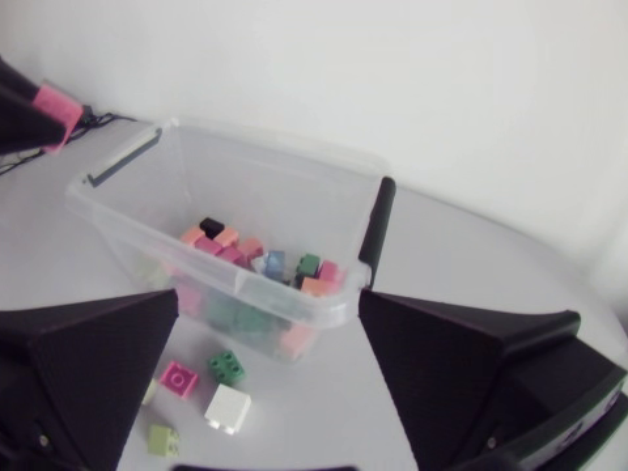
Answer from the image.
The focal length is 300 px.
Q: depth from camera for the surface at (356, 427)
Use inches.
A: ~10 in
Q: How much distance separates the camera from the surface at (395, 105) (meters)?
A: ~0.49 m
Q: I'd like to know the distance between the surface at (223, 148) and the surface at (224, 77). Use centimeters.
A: ~34 cm
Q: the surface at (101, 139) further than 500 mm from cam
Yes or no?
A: Yes
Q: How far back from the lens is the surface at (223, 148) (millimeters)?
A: ~332 mm
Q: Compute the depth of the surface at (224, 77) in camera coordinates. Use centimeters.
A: ~56 cm
